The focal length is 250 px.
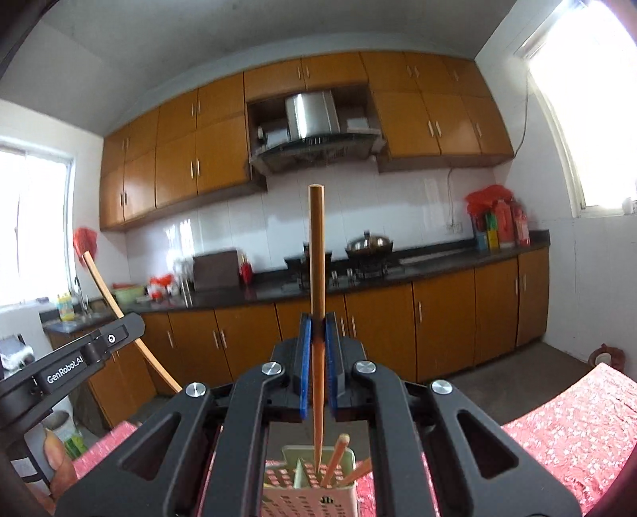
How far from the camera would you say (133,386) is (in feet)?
3.891

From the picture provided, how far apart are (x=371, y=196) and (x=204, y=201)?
1.289m

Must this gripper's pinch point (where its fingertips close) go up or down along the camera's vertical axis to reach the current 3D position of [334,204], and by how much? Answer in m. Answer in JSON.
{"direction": "up", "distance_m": 0.445}

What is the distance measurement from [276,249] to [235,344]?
2.650 ft

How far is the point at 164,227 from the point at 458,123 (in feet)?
8.539

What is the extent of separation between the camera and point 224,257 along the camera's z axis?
6.067 ft

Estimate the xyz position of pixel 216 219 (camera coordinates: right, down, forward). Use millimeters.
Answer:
(-839, -325, 1904)

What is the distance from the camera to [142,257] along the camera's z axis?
1.980m

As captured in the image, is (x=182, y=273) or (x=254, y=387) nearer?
(x=254, y=387)

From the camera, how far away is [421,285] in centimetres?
125.9

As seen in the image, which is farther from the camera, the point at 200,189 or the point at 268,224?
the point at 268,224

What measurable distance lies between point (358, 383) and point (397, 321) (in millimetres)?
1314

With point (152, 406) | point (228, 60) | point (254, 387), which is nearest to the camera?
point (254, 387)

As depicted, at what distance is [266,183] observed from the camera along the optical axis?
1850mm

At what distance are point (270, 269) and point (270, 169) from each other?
0.759 m

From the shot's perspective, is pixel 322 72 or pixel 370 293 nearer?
pixel 370 293

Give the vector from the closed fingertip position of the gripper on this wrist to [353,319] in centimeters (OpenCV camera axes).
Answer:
(18.9, 29.5, 116.2)

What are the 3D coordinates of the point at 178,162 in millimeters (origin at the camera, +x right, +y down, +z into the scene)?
(-1037, -710, 1512)

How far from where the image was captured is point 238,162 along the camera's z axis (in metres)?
1.482

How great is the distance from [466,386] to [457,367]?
0.481ft

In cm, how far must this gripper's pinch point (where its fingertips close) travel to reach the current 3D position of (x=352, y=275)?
131.1

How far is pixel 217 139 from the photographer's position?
1484 mm

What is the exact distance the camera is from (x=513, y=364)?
1157 mm

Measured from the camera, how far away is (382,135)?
4.725 ft

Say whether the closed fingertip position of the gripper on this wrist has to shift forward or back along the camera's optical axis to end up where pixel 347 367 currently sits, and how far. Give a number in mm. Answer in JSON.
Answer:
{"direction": "back", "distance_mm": 48}

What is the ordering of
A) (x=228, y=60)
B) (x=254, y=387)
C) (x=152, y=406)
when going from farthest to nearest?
(x=228, y=60) > (x=152, y=406) > (x=254, y=387)

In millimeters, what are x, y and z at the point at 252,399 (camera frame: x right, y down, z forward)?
(-19, 42, 62)
